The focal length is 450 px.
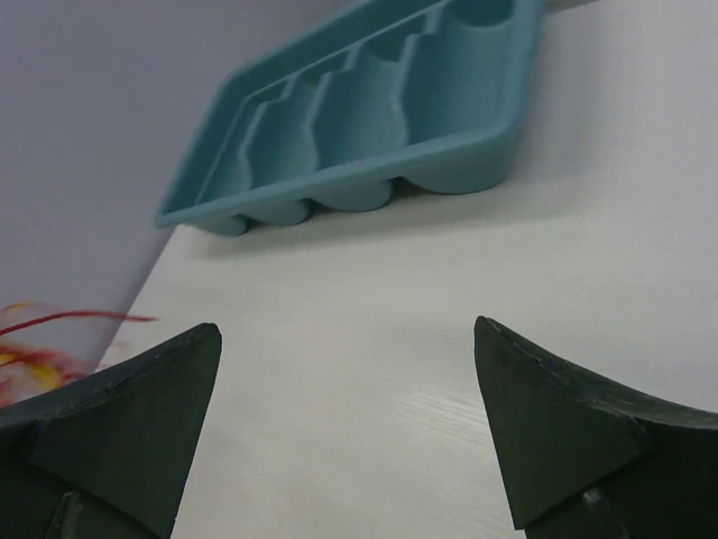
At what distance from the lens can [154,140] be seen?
74.9 cm

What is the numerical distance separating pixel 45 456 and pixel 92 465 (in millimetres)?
13

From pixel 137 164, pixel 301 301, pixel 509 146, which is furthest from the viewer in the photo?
pixel 137 164

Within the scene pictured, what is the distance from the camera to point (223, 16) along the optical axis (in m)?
0.755

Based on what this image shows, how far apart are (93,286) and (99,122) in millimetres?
261

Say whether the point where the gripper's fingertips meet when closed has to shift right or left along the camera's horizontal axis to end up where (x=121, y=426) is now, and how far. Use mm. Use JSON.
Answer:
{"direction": "left", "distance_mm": 43}

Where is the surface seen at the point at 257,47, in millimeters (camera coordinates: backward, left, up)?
(-800, 189, 409)

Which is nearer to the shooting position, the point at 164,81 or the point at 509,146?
the point at 509,146

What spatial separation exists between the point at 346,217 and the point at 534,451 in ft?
1.405

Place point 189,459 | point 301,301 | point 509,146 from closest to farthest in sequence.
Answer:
point 189,459 < point 509,146 < point 301,301

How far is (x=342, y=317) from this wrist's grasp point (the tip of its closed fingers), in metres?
0.292

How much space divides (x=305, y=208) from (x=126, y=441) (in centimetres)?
44.1

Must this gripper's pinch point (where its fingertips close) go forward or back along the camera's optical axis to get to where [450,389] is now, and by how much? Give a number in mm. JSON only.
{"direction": "forward", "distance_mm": 187}

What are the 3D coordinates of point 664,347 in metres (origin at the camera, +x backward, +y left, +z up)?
(-0.266, -0.184, -0.045)

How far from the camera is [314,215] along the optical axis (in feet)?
1.802

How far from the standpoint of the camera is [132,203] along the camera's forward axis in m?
0.740

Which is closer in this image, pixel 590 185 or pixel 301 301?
pixel 590 185

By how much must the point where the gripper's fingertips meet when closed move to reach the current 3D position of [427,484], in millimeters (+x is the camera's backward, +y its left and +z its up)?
(-163, -52, -130)

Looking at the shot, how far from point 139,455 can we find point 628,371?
0.913 feet

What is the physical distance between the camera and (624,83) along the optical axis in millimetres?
371

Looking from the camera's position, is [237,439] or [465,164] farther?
[237,439]

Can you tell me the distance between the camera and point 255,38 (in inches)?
30.69

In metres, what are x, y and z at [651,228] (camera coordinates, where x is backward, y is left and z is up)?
(-0.304, -0.201, 0.031)

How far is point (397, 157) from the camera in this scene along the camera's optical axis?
0.357m

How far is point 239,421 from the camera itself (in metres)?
0.456

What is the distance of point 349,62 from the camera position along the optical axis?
0.545 m

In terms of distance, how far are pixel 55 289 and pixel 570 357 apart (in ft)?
2.381
